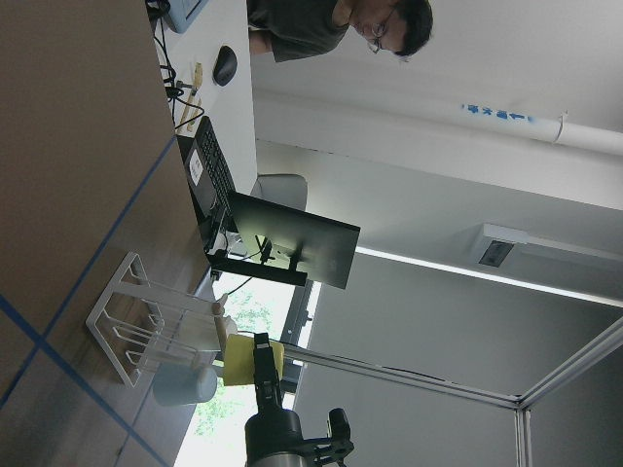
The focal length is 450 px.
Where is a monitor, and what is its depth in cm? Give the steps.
Pixel: (297, 242)
Edges: (237, 230), (350, 263)
Span in the image = √((350 − 237)² + (263 − 230)²) = 118 px
Physical span ≈ 31.2 cm
Distance = focal length × physical span ÷ span in the image = 450 × 31.2 ÷ 118 = 119.0 cm
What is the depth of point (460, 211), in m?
2.519
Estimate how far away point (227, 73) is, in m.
1.180
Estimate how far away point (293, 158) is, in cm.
248.2
